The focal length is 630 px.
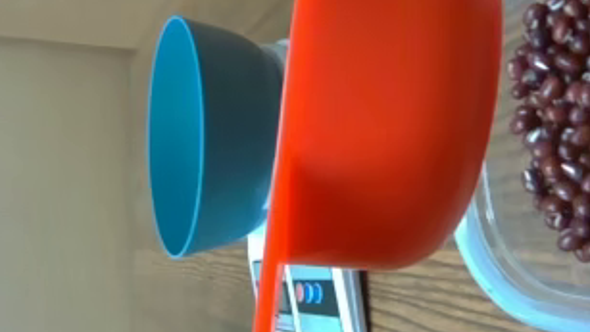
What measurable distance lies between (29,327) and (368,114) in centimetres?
114.5

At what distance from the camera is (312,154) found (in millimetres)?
88

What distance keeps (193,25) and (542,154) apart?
25.1 centimetres

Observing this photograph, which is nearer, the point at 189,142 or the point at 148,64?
the point at 189,142

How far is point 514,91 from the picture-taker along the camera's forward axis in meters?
0.207

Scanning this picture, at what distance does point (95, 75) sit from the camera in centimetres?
115.9

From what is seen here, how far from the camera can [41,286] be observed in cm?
109.7

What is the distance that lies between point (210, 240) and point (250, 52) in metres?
0.122

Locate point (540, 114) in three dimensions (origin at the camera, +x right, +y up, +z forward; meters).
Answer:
(0.078, 0.016, 0.200)

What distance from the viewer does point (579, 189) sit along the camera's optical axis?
0.619ft

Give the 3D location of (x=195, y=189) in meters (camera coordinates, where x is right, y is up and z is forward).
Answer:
(-0.080, -0.018, 0.496)

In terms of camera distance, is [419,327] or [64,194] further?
[64,194]

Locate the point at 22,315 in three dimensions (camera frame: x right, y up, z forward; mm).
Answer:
(-482, -265, 1080)

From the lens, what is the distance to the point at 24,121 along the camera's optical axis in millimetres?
1094

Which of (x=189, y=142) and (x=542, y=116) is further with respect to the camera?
(x=189, y=142)

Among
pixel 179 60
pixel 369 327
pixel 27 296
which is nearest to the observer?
pixel 369 327

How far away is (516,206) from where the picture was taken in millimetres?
201

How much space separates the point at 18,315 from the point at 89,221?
203 mm

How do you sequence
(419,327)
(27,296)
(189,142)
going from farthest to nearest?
1. (27,296)
2. (189,142)
3. (419,327)

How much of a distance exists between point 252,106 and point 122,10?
658mm

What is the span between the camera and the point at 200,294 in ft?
2.397

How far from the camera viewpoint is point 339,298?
385mm

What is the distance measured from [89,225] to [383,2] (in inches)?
44.41
